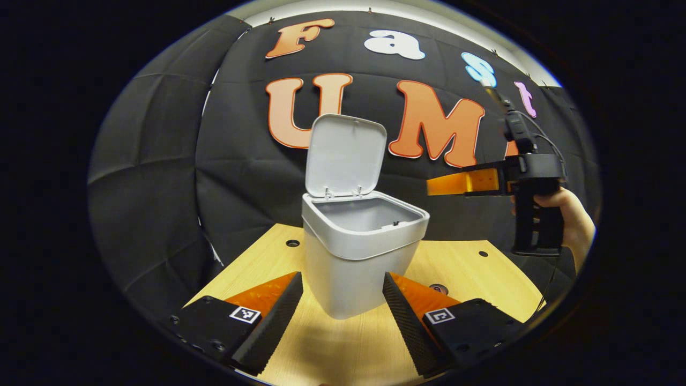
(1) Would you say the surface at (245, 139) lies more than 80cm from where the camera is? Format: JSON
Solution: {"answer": false}
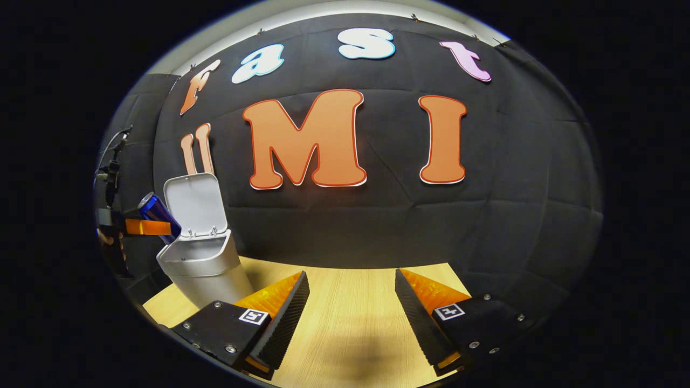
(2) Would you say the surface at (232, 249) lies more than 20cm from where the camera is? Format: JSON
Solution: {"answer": true}
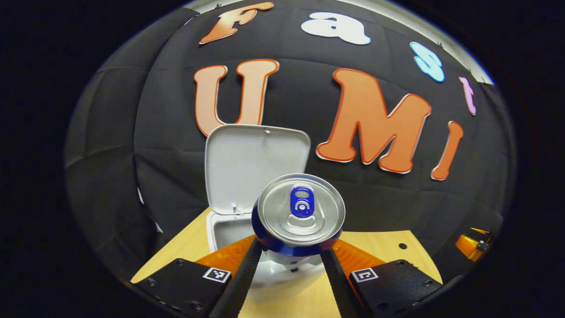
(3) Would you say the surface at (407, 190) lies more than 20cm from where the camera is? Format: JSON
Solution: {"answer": true}
